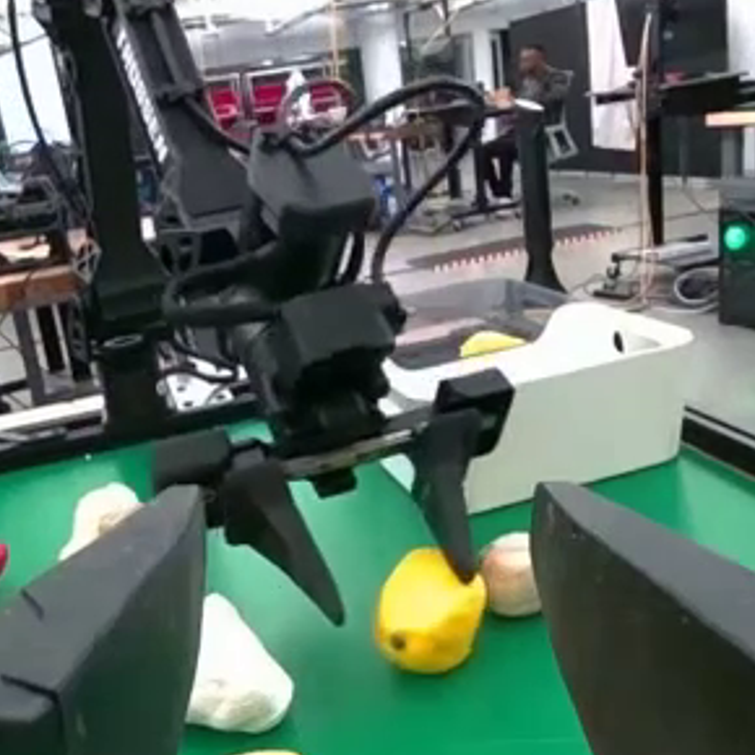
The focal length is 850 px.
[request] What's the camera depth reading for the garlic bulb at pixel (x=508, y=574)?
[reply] 41.4 cm
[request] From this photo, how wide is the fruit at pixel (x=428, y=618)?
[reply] 4.6 cm
